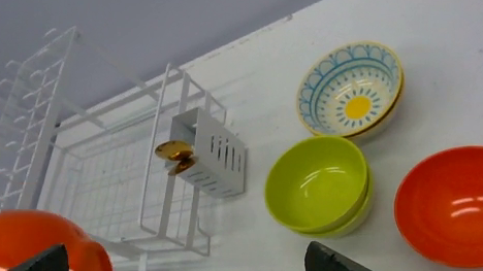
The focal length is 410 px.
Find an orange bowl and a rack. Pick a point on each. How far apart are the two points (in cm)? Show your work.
Orange bowl: pixel (456, 205), depth ≈ 38.3 cm
Rack: pixel (110, 174), depth ≈ 81.7 cm
Difference across the image ≈ 41.6 cm
Depth difference = 81.7 − 38.3 = 43.4 cm
Straight-line distance = √(difference across the image² + depth difference²) = √(41.6² + 43.4²) = 60.1 cm
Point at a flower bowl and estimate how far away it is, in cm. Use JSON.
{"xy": [351, 90], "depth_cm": 50.7}
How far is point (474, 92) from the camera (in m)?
0.435
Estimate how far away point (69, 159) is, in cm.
95.2
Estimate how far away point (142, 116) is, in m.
0.755
